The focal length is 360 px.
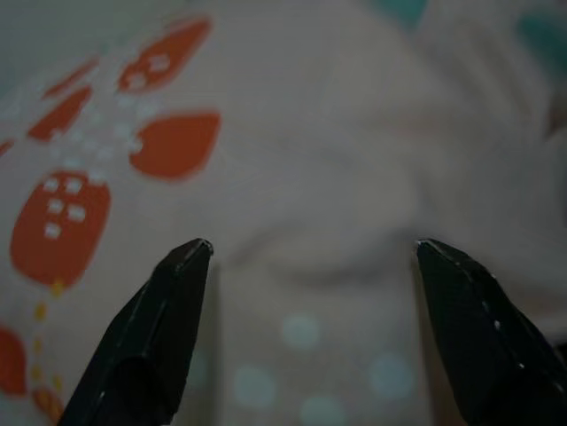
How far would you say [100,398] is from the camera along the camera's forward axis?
0.205 feet

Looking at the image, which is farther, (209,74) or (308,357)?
(209,74)

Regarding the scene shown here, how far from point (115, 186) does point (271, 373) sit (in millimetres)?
106

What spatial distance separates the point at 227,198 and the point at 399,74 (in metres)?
0.085

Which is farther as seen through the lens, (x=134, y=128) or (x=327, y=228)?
(x=134, y=128)

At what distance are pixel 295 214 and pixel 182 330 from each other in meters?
0.056

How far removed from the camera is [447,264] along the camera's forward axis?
0.091m

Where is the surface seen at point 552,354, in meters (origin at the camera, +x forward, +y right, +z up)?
(0.066, 0.049, -0.026)

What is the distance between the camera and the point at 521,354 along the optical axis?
6.7cm

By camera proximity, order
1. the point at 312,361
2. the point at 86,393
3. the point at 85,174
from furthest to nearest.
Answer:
the point at 85,174 → the point at 312,361 → the point at 86,393

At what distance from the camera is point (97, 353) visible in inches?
2.72

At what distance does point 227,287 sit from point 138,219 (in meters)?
0.053

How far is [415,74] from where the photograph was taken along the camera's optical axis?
0.474ft

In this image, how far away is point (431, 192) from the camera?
0.389 feet

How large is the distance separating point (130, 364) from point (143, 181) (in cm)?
10.3

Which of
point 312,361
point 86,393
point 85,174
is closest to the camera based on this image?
point 86,393

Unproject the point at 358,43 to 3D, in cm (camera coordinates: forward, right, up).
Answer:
(15.7, 3.1, 7.4)

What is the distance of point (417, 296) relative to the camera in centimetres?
11.1

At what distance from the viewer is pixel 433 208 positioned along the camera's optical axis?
11.3cm

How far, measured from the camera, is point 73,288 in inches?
5.65

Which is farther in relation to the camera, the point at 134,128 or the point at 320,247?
the point at 134,128

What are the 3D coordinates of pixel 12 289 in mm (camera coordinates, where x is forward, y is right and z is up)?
(152, -117, -33)

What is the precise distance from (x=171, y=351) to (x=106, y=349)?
0.015 metres
